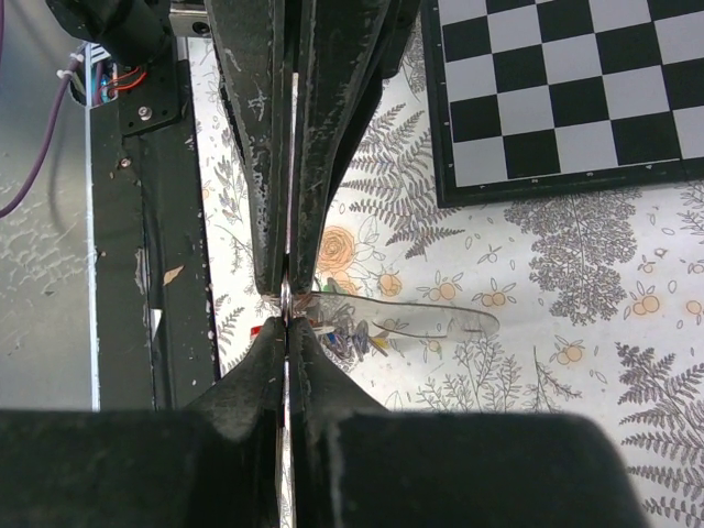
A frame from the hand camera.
Prompt: How much farther forward along the gripper's pointing direction is the chessboard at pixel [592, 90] than the fingertips, in inches?
Response: 9.4

